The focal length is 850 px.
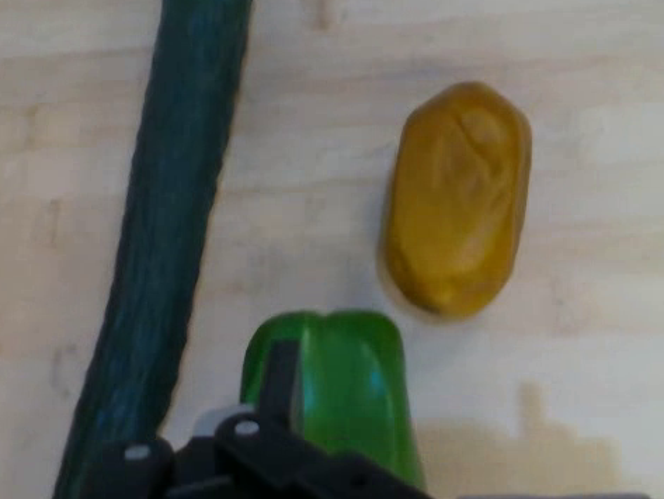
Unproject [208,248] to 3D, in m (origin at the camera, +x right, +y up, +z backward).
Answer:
(-0.056, 0.001, -0.387)

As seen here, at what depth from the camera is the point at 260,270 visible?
38.2 cm

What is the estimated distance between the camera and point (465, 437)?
1.167ft

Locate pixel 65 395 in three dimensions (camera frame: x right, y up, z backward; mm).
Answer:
(-119, -65, -384)

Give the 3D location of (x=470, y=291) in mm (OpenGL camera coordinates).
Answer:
(52, -16, -319)

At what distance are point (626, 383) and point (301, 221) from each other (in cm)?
15.3

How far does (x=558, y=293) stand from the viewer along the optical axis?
0.360 meters

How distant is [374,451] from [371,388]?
21 millimetres

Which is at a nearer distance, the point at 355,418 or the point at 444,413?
the point at 355,418

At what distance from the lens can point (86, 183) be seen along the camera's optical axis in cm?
40.4

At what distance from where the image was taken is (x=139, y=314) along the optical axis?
0.350 meters

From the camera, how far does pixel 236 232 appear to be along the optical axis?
38.7 cm

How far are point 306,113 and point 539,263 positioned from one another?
12.7 cm

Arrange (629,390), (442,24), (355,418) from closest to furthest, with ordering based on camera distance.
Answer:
(355,418), (629,390), (442,24)

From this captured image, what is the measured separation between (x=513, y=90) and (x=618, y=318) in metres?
0.110

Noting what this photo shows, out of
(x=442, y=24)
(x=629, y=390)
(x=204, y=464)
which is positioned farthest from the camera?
(x=442, y=24)

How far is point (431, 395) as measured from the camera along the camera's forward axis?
36.0cm

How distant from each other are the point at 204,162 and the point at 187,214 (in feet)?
0.081

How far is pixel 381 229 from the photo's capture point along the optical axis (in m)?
0.376

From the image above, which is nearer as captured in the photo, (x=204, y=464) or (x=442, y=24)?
(x=204, y=464)

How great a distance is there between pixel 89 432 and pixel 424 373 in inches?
5.45

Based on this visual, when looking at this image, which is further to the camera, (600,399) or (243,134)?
(243,134)

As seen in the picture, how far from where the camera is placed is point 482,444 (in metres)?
0.354
